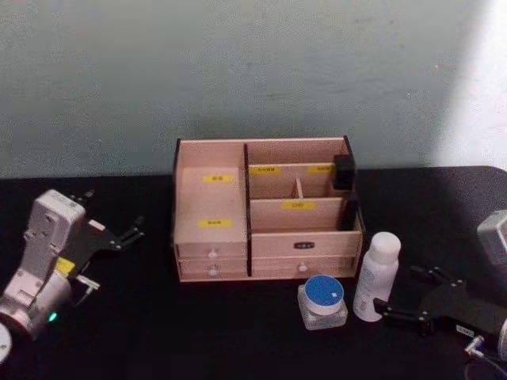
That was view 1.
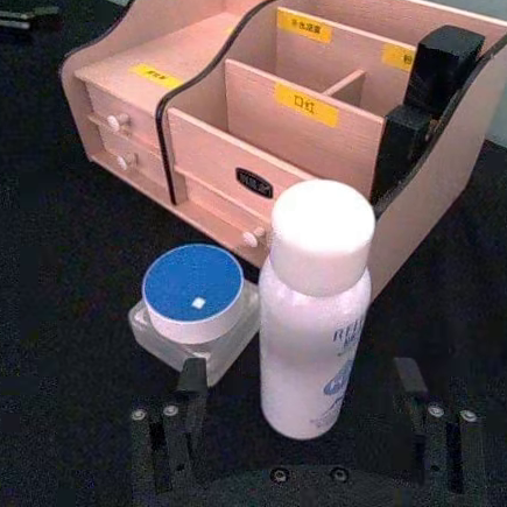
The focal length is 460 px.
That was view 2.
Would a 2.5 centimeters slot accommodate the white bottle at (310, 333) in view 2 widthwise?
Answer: no
